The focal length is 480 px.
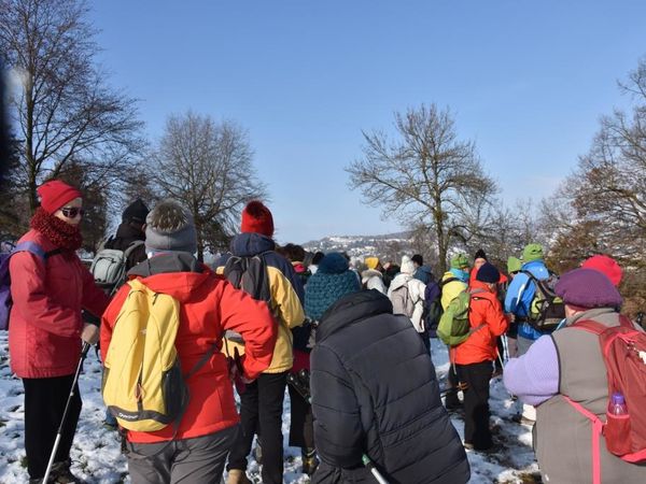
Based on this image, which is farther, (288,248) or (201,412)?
(288,248)

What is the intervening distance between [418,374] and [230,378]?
100 centimetres

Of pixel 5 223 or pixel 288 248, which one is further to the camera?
pixel 5 223

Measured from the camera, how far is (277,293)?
363 centimetres

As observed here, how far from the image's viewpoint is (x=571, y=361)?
2.41 m

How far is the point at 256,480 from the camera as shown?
3971 millimetres

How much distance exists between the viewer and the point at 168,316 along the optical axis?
2182 millimetres

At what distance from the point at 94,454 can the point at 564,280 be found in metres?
4.04

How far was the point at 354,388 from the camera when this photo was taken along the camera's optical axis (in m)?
2.03

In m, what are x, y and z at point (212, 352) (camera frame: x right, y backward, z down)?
(-0.55, -2.39, 0.55)

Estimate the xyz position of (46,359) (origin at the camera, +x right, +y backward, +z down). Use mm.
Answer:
(-1884, -3285, 804)

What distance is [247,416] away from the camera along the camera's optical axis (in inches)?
151

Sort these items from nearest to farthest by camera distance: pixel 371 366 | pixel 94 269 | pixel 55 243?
1. pixel 371 366
2. pixel 55 243
3. pixel 94 269

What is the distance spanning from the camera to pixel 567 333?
2.46m

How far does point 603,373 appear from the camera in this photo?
2.33m

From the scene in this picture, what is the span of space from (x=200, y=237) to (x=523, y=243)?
20.7 metres

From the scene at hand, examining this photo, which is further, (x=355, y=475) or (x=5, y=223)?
(x=5, y=223)

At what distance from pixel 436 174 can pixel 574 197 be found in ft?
24.2

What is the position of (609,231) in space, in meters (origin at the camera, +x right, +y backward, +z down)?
(14.54, -24.41, -0.52)

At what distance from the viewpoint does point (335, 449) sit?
2.03 metres

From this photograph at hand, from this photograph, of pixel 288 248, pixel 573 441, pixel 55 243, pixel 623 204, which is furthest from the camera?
pixel 623 204

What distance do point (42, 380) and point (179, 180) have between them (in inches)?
1282

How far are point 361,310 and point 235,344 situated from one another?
6.20 feet
